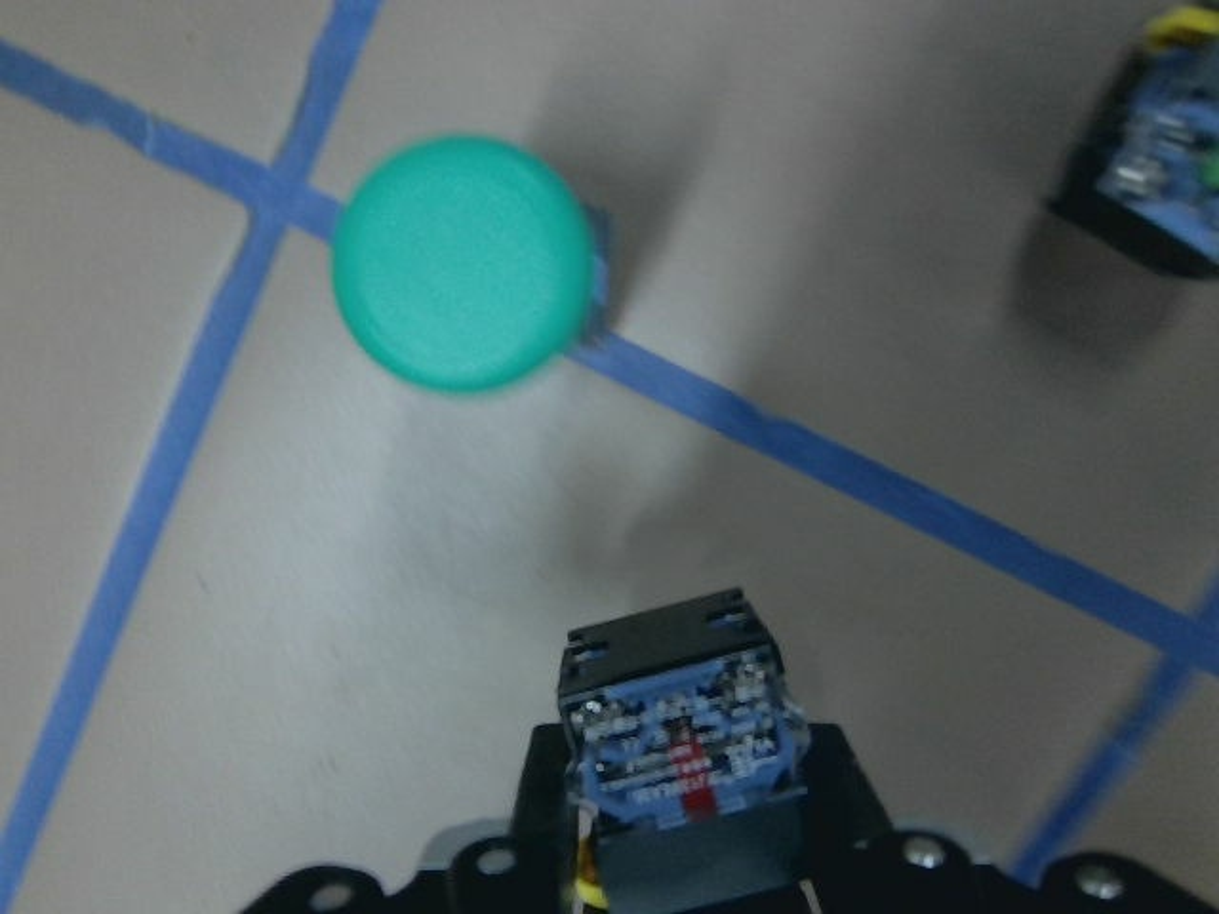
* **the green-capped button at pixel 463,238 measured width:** 3.7 cm.
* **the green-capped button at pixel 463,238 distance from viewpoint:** 12.6 cm.
